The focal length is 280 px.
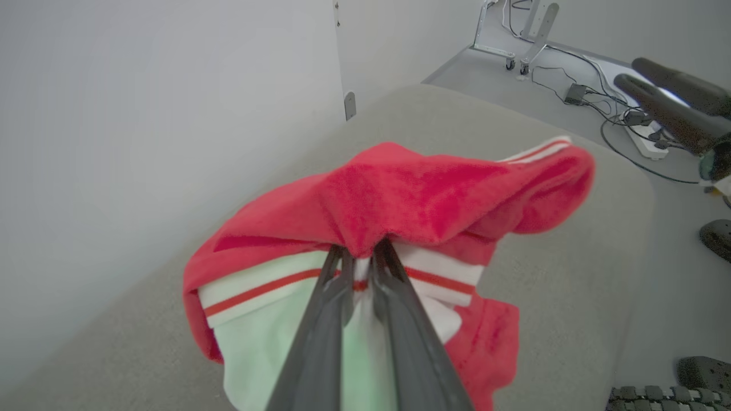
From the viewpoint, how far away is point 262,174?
567 millimetres

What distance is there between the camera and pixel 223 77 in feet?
1.423

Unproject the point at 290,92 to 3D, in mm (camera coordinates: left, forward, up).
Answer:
(145, 540, 203)

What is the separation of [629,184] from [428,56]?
705 mm

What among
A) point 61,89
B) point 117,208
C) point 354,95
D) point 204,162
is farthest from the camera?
point 354,95

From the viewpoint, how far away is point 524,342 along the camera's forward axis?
0.293 meters

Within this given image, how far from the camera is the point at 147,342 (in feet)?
1.036

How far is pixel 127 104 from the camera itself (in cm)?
35.4

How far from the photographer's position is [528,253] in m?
0.357

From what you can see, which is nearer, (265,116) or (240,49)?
(240,49)

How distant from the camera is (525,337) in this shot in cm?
29.6

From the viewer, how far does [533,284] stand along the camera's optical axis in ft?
1.092

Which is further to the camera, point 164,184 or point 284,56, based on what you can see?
point 284,56

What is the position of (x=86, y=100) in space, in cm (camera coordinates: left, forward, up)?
(33.6, 32.1, 11.7)

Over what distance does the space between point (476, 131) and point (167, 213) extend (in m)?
0.574

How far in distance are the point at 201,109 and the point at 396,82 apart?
58.9cm

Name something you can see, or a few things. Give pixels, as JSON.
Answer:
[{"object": "garment", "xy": [422, 193]}, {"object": "white power strip", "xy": [642, 144]}]

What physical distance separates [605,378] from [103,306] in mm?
682
